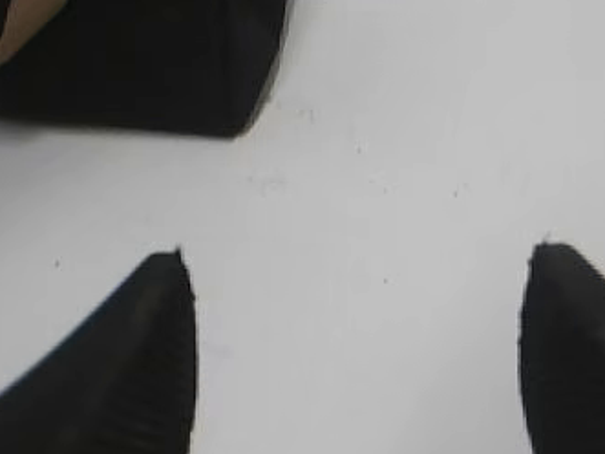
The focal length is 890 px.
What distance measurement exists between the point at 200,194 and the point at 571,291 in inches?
13.90

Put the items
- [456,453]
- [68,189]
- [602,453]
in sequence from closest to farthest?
[602,453] → [456,453] → [68,189]

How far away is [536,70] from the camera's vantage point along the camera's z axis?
1.646 ft

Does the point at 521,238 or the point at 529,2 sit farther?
the point at 529,2

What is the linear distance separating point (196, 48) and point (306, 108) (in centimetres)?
7.5

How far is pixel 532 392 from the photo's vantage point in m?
0.116

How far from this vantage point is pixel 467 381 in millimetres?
379

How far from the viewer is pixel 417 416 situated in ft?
1.214

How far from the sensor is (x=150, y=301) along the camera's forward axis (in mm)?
103

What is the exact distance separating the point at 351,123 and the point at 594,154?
0.129m

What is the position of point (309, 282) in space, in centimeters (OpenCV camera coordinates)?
(0.4, 2.5, 41.2)

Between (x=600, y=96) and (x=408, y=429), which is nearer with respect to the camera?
(x=408, y=429)

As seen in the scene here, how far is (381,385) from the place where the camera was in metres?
0.379

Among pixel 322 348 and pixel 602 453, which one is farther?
pixel 322 348

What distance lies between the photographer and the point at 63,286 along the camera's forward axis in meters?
0.412

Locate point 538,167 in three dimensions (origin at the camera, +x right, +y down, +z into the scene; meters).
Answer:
(0.121, -0.030, 0.454)

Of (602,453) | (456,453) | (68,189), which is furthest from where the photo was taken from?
(68,189)

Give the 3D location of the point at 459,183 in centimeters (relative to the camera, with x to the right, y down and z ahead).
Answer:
(7.9, -2.1, 44.7)

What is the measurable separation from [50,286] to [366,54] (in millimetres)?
217

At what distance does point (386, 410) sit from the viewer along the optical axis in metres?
0.371

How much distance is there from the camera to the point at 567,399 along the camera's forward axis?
102 millimetres

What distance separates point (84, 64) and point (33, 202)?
0.070 meters
